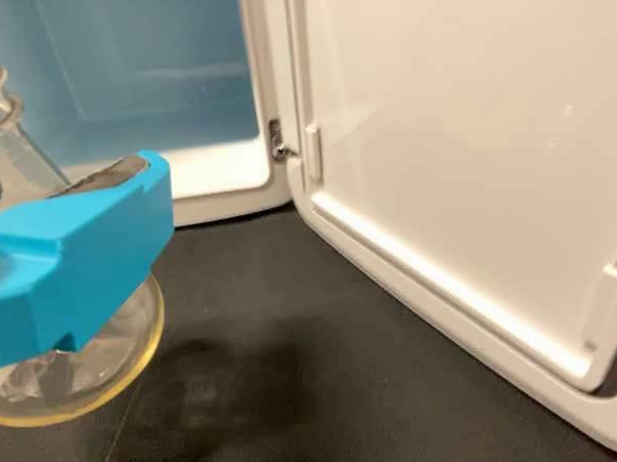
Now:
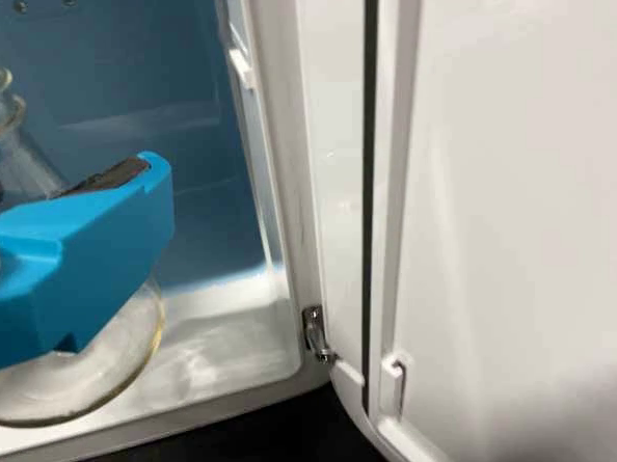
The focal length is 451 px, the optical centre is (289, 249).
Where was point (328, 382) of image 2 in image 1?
[293, 207]
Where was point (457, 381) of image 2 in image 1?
[339, 115]
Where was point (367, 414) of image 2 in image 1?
[305, 193]
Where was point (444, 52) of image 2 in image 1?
out of view
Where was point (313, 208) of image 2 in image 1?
[269, 27]
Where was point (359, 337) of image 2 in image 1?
[295, 117]
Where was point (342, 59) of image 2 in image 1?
out of view
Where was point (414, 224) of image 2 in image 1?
[309, 1]
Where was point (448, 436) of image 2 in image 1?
[342, 174]
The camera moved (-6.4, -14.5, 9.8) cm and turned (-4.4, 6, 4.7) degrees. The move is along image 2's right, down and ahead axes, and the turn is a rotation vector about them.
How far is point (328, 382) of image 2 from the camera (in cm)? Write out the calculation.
Match in image 1: (293, 207)
Lens distortion: small
Corrected for the turn = (293, 207) rotated by (4.4, -6, -4.7) degrees = (241, 173)
Shift in y = 173 - 382 = -209 px
Pixels from centre = 173 - 249 = -76 px
Depth = (focal length * move down - pixels from centre * move ahead) / shift = (451 * (-14.5) - (-76) * 9.8) / (-209) = (-6539.5 - (-744.8)) / (-209) = -5794.7 / (-209) = 27.7 cm
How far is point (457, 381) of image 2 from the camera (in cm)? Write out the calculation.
Match in image 1: (339, 115)
Lens distortion: small
Corrected for the turn = (339, 115) rotated by (4.4, -6, -4.7) degrees = (279, 75)
Shift in y = 75 - 381 = -306 px
Pixels from centre = 75 - 249 = -174 px
Depth = (focal length * move down - pixels from centre * move ahead) / shift = (451 * (-14.5) - (-174) * 9.8) / (-306) = (-6539.5 - (-1705.2)) / (-306) = -4834.3 / (-306) = 15.8 cm
